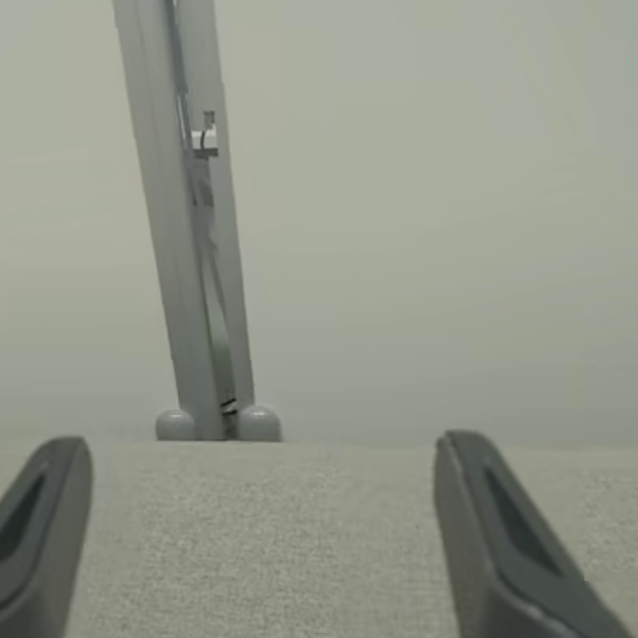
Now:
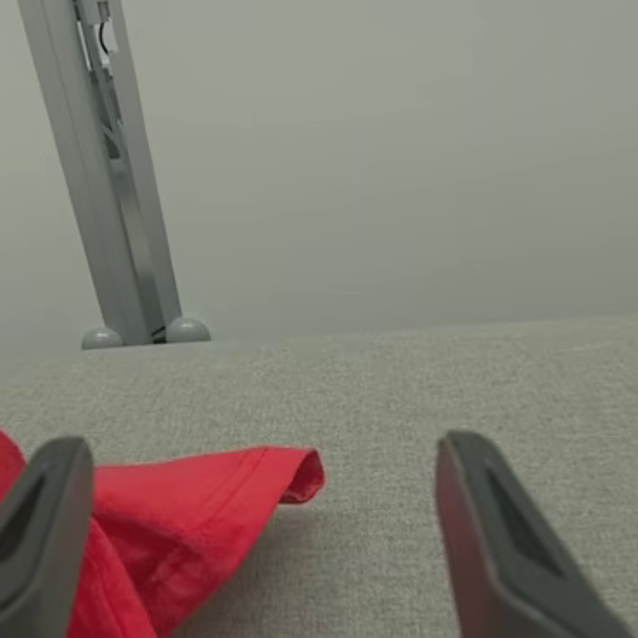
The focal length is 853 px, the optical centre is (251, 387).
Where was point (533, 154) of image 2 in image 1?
[609, 274]
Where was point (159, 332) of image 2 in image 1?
[231, 416]
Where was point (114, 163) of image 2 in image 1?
[202, 241]
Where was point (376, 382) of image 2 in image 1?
hidden
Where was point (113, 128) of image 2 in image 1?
[204, 221]
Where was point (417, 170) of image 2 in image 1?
[494, 281]
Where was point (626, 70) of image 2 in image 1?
out of view
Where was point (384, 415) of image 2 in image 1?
hidden
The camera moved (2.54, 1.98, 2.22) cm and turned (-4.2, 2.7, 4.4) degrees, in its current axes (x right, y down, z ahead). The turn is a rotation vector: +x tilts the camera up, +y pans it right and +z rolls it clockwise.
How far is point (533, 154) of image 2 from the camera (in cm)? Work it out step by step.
Match in image 1: (609, 274)
Lens distortion: small
Without the rotation = (609, 274) rotated by (4.2, -2.7, -4.4) degrees = (555, 187)
Parallax in y = 187 - 154 = 33 px
Pixels from centre = 187 - 387 = -200 px
Depth = (focal length × move down - pixels from centre × move ahead) / parallax = (853 × 1.98 - (-200) × 2.22) / 33 = (1688.94 - (-444)) / 33 = 2132.94 / 33 = 64.6 cm
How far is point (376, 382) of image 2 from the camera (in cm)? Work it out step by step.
Match in image 1: hidden, so can't triangulate
Estimated depth ≈ 38.4 cm
